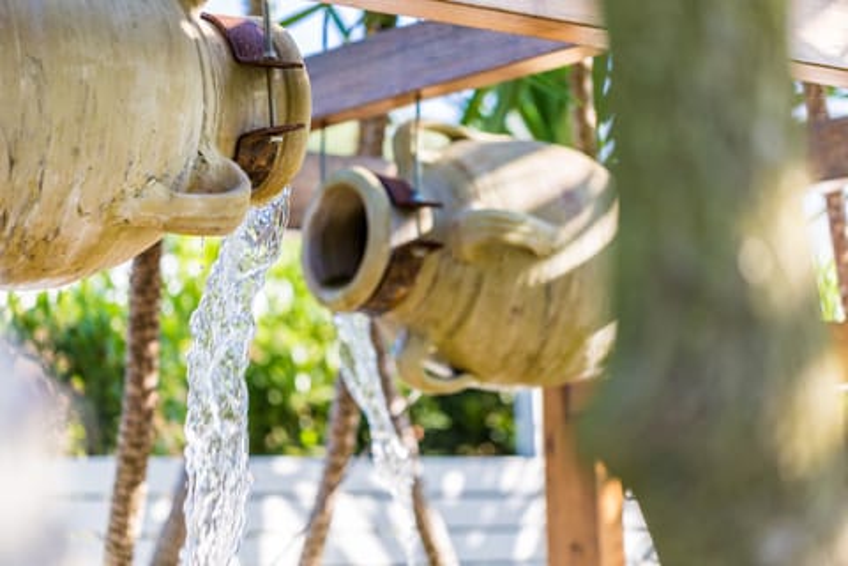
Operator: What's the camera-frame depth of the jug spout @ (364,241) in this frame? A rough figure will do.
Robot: I'd say 4.3 m.
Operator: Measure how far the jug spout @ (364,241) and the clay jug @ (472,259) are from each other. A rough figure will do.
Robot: I'd say 0.4 m.
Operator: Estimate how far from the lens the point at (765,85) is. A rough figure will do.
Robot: Its depth is about 2.0 m.
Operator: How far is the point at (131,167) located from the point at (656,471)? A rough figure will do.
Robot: Looks like 1.0 m.
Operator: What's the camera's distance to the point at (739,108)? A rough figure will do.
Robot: Estimated at 2.0 m.
